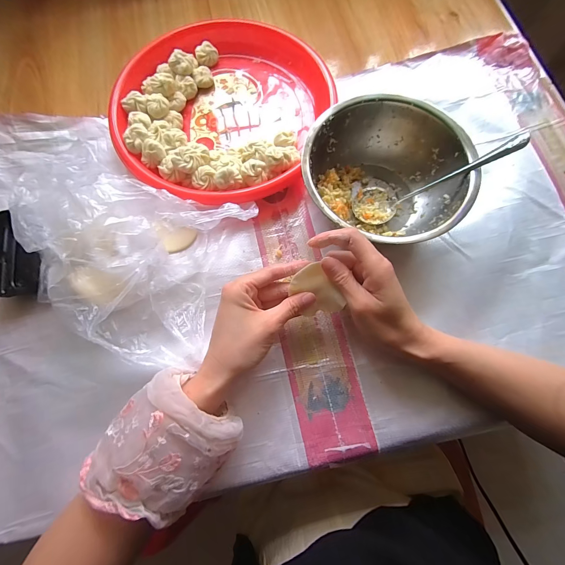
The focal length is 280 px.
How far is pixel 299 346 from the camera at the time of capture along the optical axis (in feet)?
1.058

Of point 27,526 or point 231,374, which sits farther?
point 27,526

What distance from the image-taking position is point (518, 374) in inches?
10.27

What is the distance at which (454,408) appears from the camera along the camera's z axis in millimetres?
302

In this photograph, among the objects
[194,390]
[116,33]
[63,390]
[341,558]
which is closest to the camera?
[194,390]

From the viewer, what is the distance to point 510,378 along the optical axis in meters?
0.258

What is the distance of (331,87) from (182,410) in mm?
431

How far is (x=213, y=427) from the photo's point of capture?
238mm

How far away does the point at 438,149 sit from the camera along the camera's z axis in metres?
0.345

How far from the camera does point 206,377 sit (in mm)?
255

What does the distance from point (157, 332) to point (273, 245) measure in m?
0.171

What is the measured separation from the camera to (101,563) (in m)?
0.229

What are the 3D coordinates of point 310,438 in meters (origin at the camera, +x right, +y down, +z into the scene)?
(0.029, 0.161, 0.295)

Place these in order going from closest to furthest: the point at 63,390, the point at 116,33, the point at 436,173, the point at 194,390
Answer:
the point at 194,390 → the point at 63,390 → the point at 436,173 → the point at 116,33

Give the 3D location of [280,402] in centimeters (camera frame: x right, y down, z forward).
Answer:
(-0.3, 13.0, 30.8)

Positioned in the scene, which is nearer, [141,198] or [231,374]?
[231,374]

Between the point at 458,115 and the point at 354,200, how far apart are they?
21.3 centimetres

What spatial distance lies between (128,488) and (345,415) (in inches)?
8.06

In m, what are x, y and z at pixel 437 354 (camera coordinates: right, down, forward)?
(0.146, 0.068, 0.268)

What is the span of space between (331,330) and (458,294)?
0.510 feet

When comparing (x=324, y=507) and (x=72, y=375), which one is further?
(x=324, y=507)

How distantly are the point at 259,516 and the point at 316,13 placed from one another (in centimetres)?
80.8

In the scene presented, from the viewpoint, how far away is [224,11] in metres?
0.484
